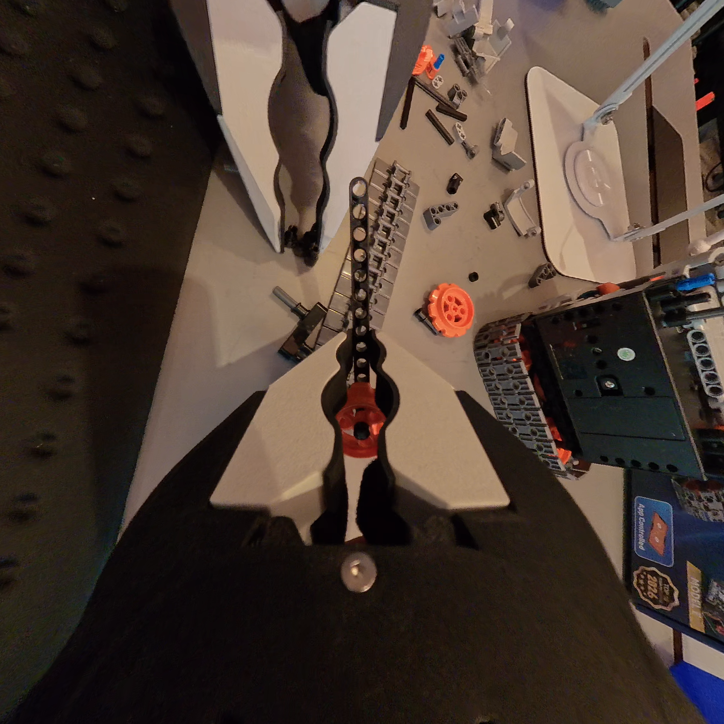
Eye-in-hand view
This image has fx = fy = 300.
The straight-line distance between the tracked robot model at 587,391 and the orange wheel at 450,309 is 3.9 inches.
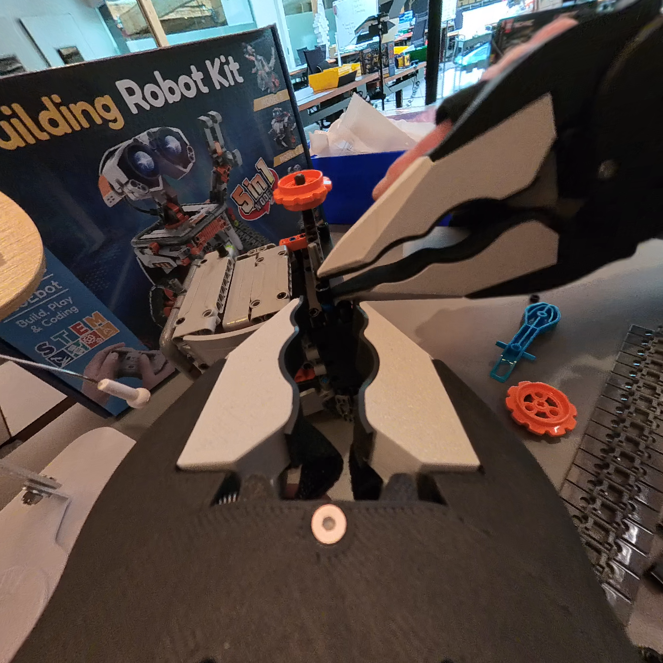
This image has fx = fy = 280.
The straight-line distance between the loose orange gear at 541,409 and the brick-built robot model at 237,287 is 8.4 inches.
